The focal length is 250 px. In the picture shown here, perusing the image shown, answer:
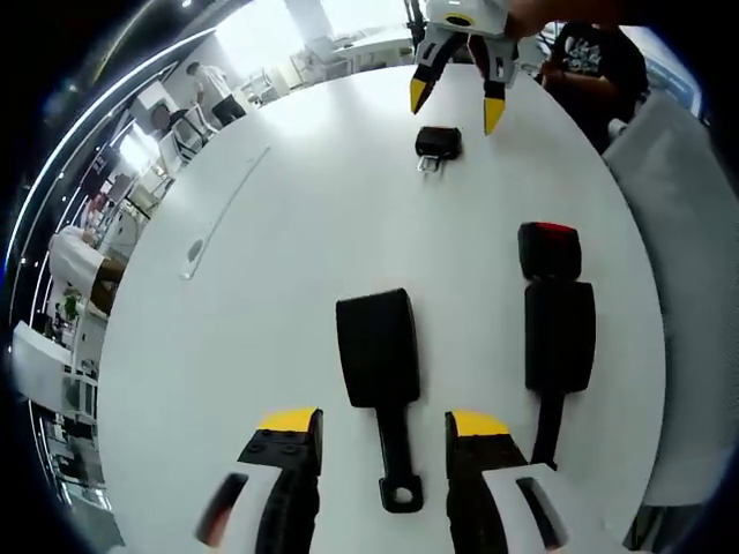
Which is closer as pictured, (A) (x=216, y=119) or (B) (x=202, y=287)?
(B) (x=202, y=287)

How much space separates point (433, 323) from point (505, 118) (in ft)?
1.052

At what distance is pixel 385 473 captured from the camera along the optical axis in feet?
0.426

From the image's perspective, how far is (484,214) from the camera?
0.194m

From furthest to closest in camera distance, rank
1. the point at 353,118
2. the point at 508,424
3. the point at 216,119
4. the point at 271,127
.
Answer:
the point at 216,119, the point at 271,127, the point at 353,118, the point at 508,424

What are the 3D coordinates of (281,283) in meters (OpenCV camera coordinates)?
(-0.092, -0.010, 0.215)

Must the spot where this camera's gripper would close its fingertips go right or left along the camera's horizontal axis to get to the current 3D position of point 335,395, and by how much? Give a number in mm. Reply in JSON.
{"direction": "left", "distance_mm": 36}

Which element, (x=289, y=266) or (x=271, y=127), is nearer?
(x=289, y=266)

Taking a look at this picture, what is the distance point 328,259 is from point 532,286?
167mm

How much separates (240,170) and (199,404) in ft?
1.263

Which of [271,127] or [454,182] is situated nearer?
[454,182]

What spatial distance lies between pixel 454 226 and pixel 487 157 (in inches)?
4.45

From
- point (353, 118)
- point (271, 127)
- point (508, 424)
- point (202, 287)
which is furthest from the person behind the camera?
point (271, 127)

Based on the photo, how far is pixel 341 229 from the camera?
0.223 meters

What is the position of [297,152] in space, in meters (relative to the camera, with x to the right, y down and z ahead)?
(-0.126, -0.215, 0.312)

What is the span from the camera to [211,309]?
229 millimetres

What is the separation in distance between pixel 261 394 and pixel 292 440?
0.128 m

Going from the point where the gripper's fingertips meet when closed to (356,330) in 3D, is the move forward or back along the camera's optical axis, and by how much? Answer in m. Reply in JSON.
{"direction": "forward", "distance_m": 0.031}

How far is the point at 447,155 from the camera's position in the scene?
22.6cm

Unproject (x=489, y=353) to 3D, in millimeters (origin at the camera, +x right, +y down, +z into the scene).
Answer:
(74, 41, 151)

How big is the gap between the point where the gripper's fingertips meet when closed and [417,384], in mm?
33

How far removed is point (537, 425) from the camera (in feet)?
0.401

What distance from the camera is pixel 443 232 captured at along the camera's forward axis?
19.5cm

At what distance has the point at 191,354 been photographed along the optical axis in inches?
8.41

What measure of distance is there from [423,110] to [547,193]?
0.232 m

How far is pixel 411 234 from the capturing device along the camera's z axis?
0.202m

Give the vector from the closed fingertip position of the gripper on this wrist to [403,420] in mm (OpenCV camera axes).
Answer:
(12, 25, 29)
